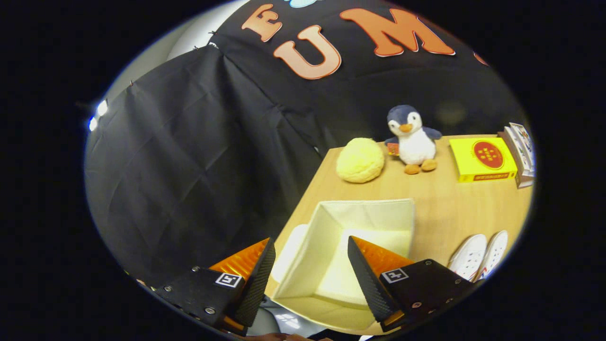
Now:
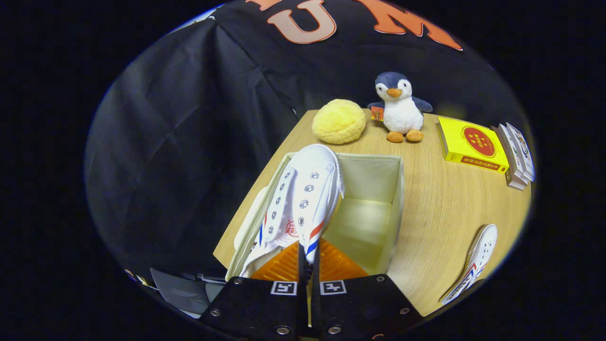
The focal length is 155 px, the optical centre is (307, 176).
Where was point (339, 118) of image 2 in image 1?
[360, 160]
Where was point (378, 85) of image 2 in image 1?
[390, 122]
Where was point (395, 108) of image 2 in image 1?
[408, 141]
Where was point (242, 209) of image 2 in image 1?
[278, 245]
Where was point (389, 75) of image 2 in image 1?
[399, 110]
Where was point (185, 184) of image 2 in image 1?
[218, 221]
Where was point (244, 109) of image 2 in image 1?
[269, 149]
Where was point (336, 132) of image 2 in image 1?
[359, 173]
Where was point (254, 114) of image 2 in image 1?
[279, 154]
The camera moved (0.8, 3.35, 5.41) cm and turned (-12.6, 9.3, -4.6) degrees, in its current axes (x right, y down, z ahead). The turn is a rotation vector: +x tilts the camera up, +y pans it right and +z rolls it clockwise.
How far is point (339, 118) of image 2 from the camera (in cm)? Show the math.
Match in image 1: (360, 160)
Lens distortion: too large to triangulate
Estimated depth ≈ 37.7 cm
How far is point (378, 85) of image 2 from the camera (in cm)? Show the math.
Match in image 1: (390, 122)
Lens distortion: too large to triangulate
Estimated depth ≈ 30.0 cm
